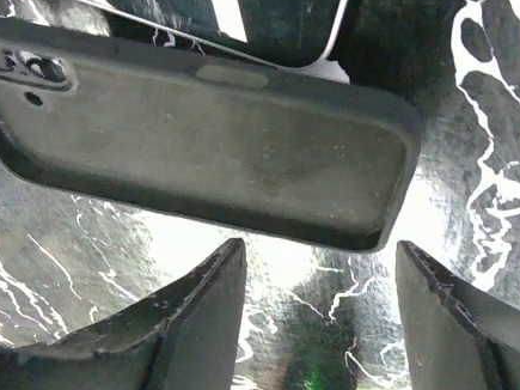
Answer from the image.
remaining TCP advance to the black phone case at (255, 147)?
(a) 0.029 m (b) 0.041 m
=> a
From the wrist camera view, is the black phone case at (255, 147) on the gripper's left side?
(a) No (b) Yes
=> b
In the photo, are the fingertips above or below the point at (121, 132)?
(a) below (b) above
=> a
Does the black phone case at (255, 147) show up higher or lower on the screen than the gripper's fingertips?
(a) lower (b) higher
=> b
